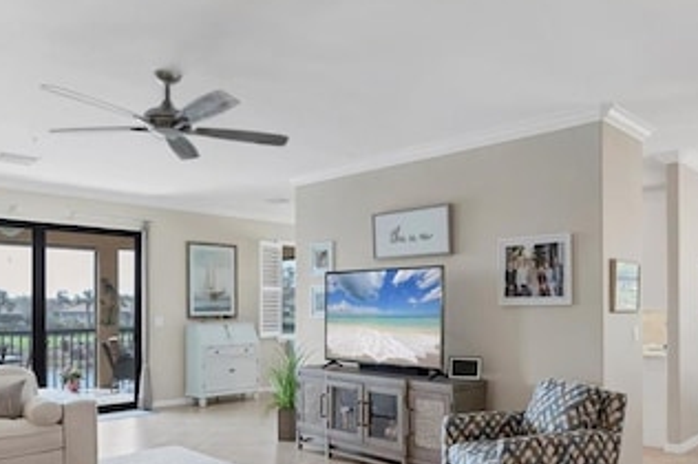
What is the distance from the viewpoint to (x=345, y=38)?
3198 millimetres

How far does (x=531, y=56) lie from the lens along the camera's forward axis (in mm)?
3293

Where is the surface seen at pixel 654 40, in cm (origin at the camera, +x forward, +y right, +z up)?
(302, 156, 96)

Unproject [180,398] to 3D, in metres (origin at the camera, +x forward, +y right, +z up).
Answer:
(8.08, -2.14, -2.20)

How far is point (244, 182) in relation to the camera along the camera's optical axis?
697 centimetres

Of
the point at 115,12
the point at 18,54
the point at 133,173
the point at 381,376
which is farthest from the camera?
the point at 133,173

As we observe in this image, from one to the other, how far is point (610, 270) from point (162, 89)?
3.13 m

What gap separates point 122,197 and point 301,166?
9.52 ft

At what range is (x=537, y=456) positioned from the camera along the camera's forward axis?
9.94 feet

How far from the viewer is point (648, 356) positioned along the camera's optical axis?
514cm

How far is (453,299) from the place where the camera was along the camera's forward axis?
16.1 ft

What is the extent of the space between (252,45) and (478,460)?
253 centimetres

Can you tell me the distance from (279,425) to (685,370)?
3.81 metres

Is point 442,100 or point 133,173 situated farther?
point 133,173

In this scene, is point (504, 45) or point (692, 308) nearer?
point (504, 45)

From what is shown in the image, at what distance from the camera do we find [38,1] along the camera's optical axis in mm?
2979

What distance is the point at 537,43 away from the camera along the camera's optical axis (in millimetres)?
3129

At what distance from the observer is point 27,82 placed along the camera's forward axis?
404cm

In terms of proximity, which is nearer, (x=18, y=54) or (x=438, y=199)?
(x=18, y=54)

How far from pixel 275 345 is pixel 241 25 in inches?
253

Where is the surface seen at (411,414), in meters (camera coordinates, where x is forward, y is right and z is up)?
(4.47, 0.49, -1.39)

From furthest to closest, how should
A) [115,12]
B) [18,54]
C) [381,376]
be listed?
1. [381,376]
2. [18,54]
3. [115,12]

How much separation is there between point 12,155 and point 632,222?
17.5 ft
